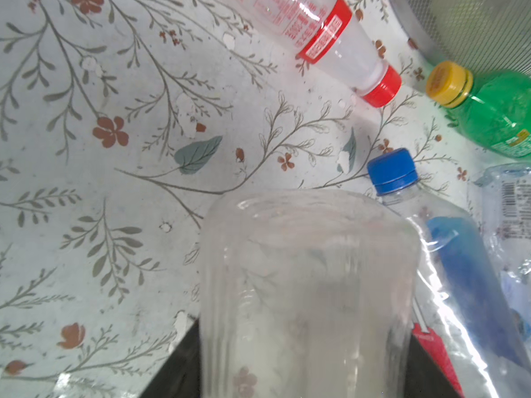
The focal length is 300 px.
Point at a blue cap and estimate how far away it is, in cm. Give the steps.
Pixel: (393, 173)
Edge pixels: (370, 179), (414, 163)
Span in the image = sqrt((414 - 370)^2 + (179 - 163)^2) = 47 px
Real span: about 2.9 cm
Distance = focal length * real span / span in the image = 300 * 2.9 / 47 = 18.5 cm
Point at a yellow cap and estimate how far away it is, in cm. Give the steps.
Pixel: (449, 80)
Edge pixels: (431, 73), (467, 95)
Span in the image = sqrt((467 - 431)^2 + (95 - 73)^2) = 42 px
Real span: about 3.1 cm
Distance = focal length * real span / span in the image = 300 * 3.1 / 42 = 22.1 cm
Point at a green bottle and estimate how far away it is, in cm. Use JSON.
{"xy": [509, 114], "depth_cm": 22.5}
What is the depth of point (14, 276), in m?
0.153
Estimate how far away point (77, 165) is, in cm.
16.8
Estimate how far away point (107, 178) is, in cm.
17.2
